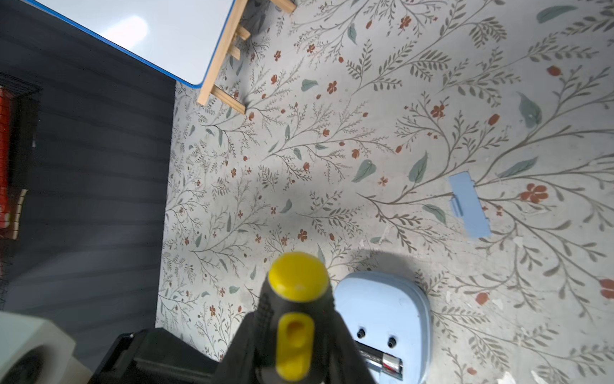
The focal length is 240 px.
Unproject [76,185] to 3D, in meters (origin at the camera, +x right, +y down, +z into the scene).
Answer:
(-0.549, -0.016, 0.542)

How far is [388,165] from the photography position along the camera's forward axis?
0.947ft

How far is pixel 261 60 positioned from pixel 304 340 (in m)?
0.482

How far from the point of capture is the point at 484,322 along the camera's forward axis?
22.4 cm

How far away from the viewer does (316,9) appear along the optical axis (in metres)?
0.382

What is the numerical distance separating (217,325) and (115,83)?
62.9cm

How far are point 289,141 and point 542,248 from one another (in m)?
0.312

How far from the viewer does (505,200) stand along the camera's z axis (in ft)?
0.733

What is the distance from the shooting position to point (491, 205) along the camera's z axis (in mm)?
229

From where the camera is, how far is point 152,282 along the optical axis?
2.120ft

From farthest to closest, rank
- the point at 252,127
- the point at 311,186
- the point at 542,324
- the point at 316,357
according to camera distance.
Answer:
1. the point at 252,127
2. the point at 311,186
3. the point at 542,324
4. the point at 316,357

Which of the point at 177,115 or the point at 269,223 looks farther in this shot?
the point at 177,115

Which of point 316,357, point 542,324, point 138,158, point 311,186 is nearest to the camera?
point 316,357

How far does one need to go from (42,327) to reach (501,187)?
1.039ft

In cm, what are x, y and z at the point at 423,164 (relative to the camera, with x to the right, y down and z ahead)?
(12.5, -2.9, 26.7)

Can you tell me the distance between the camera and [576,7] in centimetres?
20.8

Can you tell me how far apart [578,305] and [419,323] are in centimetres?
11.3

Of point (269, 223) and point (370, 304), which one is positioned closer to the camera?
point (370, 304)

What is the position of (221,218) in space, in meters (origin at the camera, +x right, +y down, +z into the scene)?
(-0.175, 0.049, 0.481)

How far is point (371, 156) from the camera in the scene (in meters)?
0.303

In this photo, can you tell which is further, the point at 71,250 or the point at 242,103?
the point at 71,250

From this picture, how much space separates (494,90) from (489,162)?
0.213 feet

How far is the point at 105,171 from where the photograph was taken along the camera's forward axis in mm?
584
